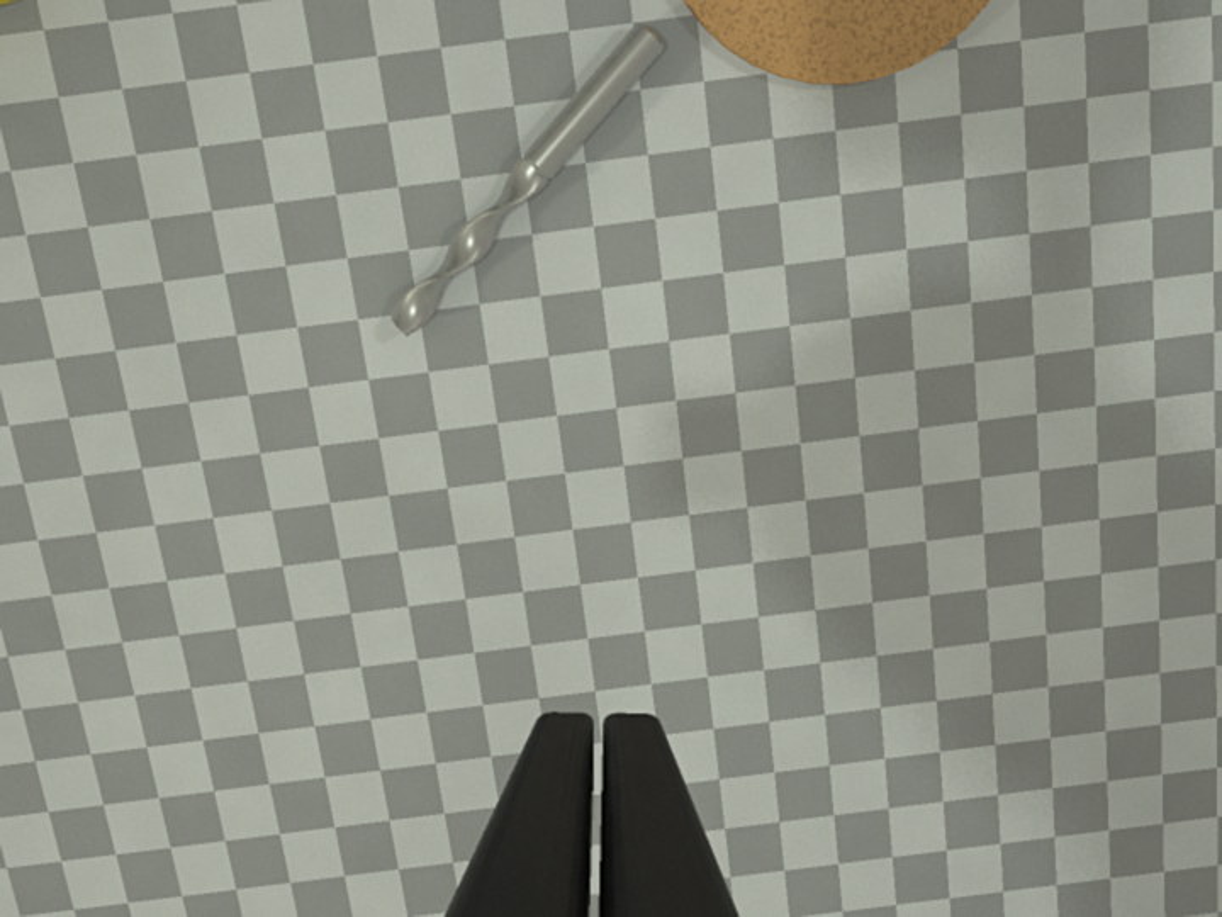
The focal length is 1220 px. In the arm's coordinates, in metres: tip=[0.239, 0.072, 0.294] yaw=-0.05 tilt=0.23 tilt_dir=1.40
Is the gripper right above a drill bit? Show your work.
Drill bit: pixel (535, 168)
Where the gripper would land: (588, 363)
Offset right in the image ≈ -0.012 m
Offset up in the image ≈ 0.048 m
Image right, in the arm's axes = (cos(yaw), sin(yaw)) = (cos(-0.05), sin(-0.05)) = (0.999, -0.050)
Image up, in the arm's axes = (-sin(yaw), cos(yaw)) = (0.050, 0.999)
Move = offset right × image right + offset up × image up = -0.012 × (0.999, -0.050) + 0.048 × (0.050, 0.999) = (-0.010, 0.049) m
Goal = tip + move = (0.239, 0.072) + (-0.010, 0.049) = (0.229, 0.121) m
Length of the move = √((-0.010)² + 0.049²) = 0.050 m
Lined up (within 0.02 m)? 0.050 ≥ 0.02, so no
